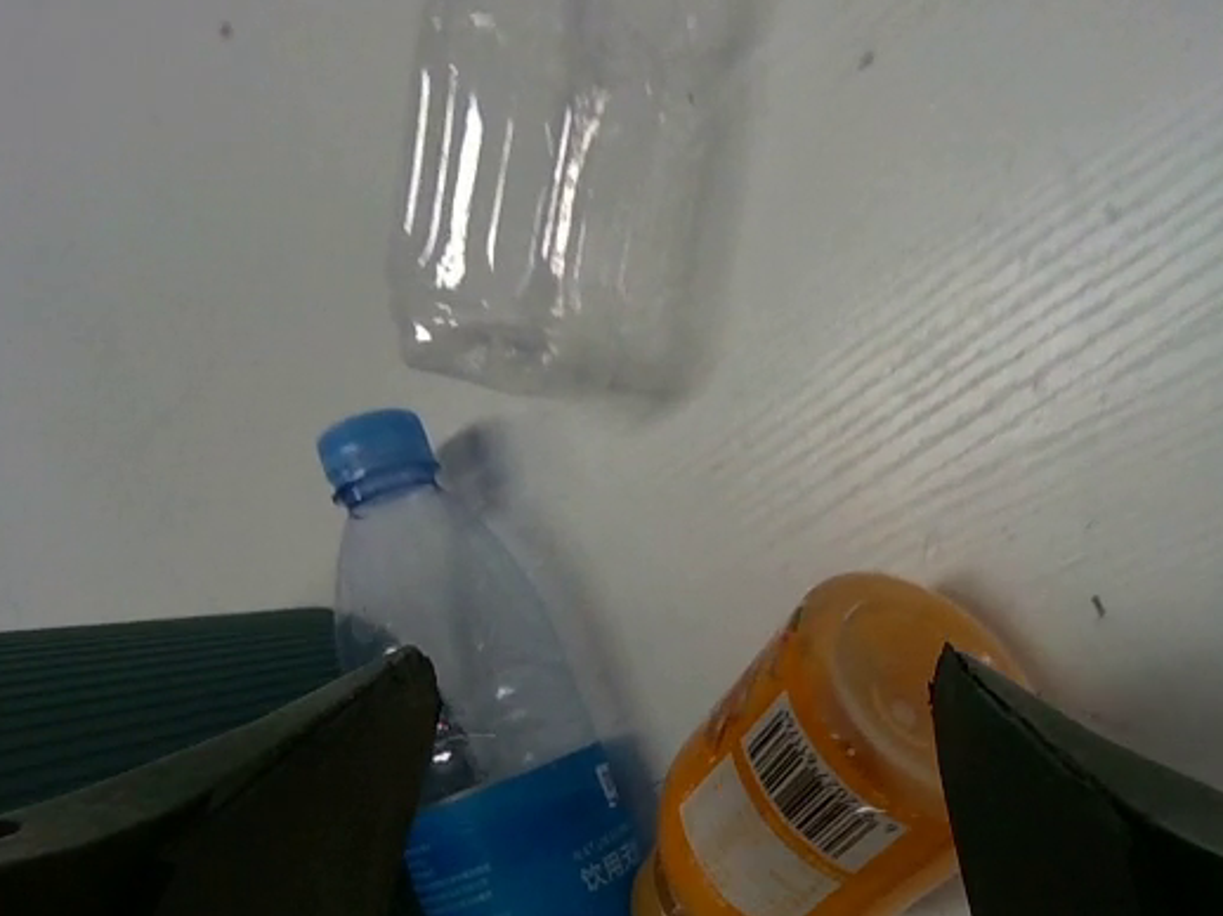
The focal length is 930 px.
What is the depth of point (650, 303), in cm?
26.9
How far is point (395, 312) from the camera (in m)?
0.320
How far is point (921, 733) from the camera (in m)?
0.184
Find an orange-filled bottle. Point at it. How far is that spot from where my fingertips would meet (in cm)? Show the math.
Where the fingertips would meet: pixel (683, 674), depth ≈ 14.9 cm
Orange-filled bottle: pixel (803, 815), depth ≈ 18.3 cm
Ahead = object depth − fingertip depth = 18.3 − 14.9 = 3.4 cm
Right of the fingertips ≈ 2.2 cm
Down from the fingertips ≈ 3.2 cm
Straight-line distance = √(ahead² + right² + down²) = √(3.4² + 2.2² + 3.2²) = 5.2 cm
